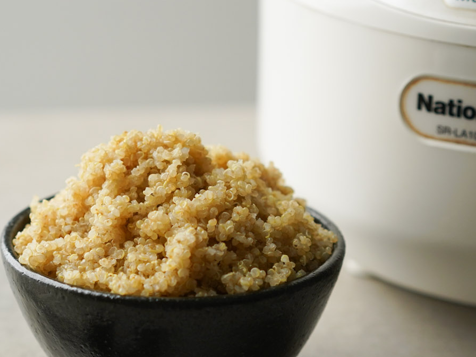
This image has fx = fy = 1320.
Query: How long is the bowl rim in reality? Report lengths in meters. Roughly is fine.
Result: Approx. 0.12 m
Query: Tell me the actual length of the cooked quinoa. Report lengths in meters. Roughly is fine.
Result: Approx. 0.11 m
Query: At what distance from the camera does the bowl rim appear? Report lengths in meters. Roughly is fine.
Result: Approx. 0.44 m
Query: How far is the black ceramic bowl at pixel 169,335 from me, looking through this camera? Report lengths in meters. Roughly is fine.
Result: Approx. 0.45 m
